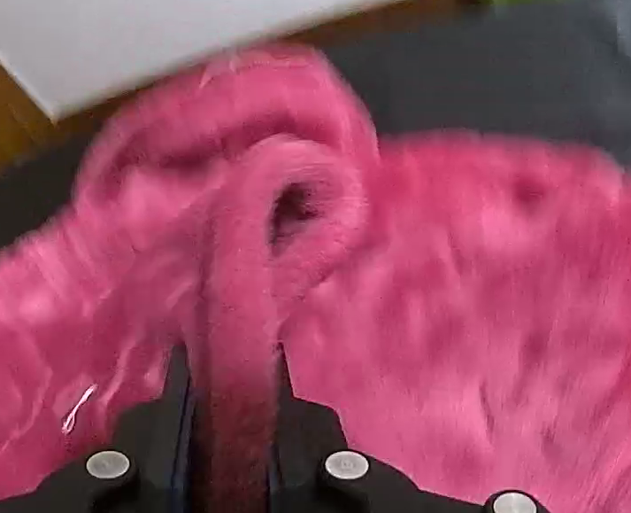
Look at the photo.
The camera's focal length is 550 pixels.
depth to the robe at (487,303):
8.1 in
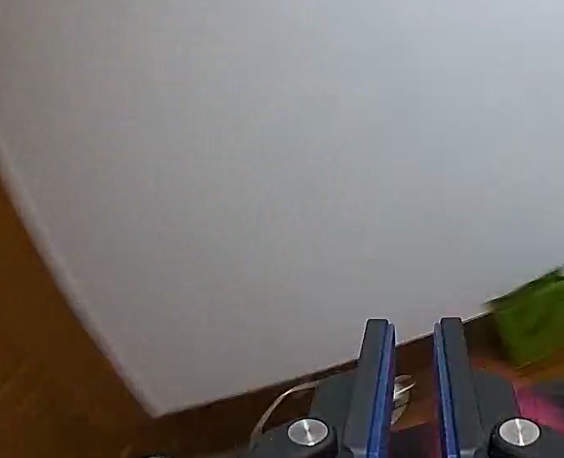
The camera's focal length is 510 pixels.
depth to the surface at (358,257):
64.1 in
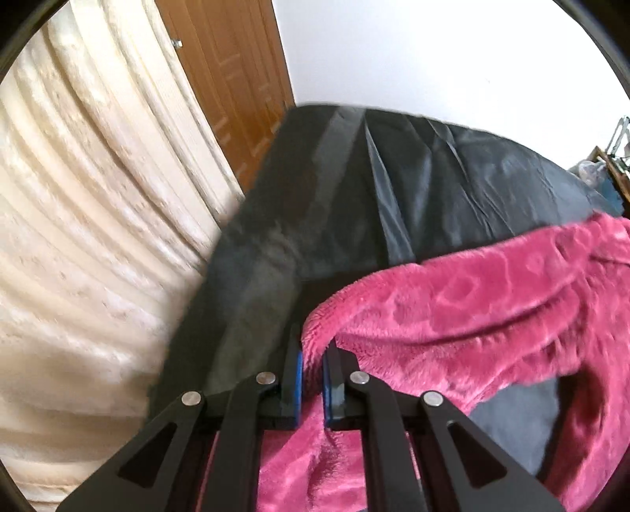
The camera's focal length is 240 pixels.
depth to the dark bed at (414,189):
9.9 in
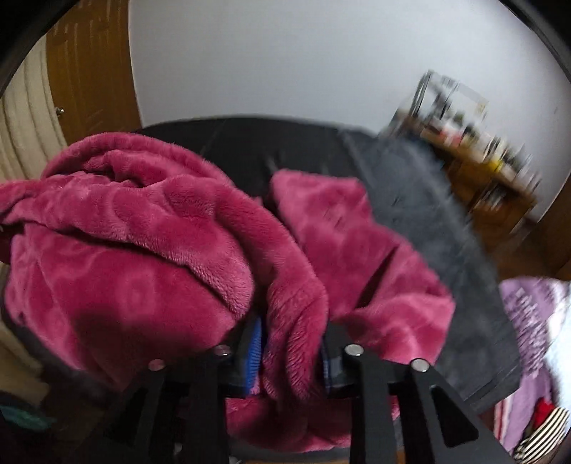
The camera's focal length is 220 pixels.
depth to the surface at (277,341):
3.2 in
